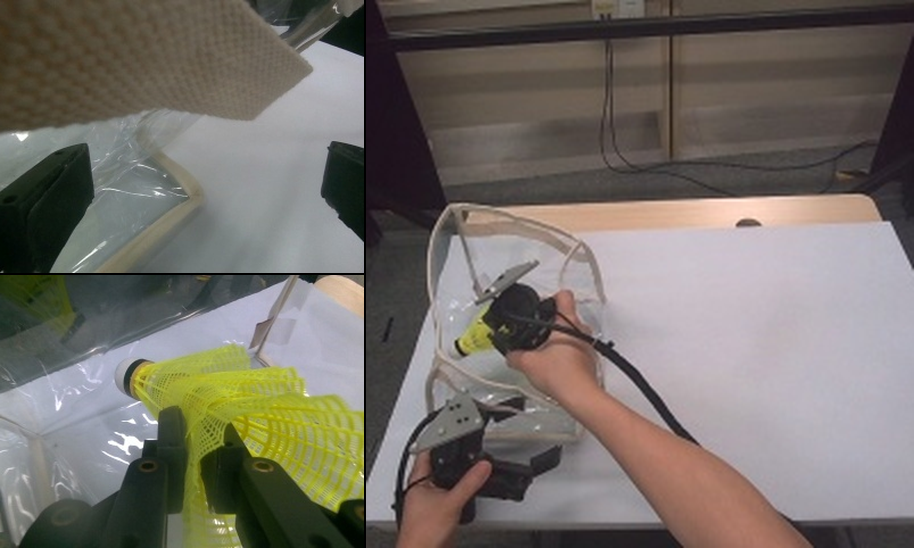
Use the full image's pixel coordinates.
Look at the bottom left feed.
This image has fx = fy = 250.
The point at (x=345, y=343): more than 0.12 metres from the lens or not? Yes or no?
yes
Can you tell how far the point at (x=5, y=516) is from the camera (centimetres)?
Roughly 11.2 centimetres.
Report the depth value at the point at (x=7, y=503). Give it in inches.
Looks like 7.3 inches.
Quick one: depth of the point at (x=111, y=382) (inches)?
The camera is 9.9 inches from the point at (x=111, y=382).
